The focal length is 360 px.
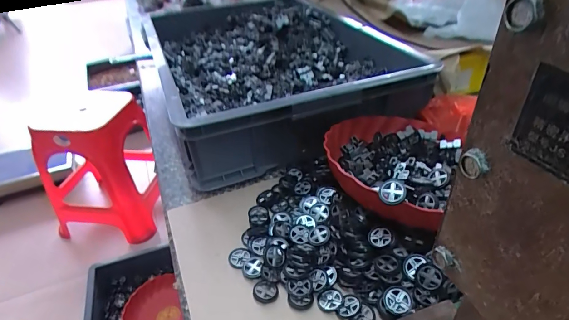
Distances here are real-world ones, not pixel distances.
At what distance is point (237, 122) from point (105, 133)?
3.108 ft

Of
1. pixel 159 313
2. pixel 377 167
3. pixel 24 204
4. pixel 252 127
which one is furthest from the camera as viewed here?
pixel 24 204

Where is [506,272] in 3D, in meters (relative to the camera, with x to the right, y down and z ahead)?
(0.086, 0.044, 0.139)

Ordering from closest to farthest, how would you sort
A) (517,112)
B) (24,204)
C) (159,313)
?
(517,112)
(159,313)
(24,204)

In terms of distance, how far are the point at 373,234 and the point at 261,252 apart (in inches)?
5.22

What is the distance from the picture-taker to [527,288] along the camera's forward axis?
0.433 ft

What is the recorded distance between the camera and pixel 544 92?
4.22 inches

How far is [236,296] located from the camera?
0.394m

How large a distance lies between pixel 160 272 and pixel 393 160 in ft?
3.233

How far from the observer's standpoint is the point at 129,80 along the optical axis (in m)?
2.329

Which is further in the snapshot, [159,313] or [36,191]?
[36,191]

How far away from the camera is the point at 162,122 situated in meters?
0.676

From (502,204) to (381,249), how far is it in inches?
10.91

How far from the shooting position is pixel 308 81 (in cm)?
78.1

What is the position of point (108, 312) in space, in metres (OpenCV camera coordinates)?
(-0.533, 0.463, 1.084)

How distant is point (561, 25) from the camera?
9.9 cm

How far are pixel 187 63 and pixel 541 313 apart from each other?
0.817 metres

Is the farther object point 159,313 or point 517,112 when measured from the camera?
point 159,313

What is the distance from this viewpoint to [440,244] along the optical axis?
0.566ft

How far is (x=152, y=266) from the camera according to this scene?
1184mm

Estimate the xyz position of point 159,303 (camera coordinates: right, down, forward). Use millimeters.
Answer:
(-388, 445, 1112)

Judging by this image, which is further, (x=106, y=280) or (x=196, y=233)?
(x=106, y=280)

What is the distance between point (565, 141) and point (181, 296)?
38.5cm
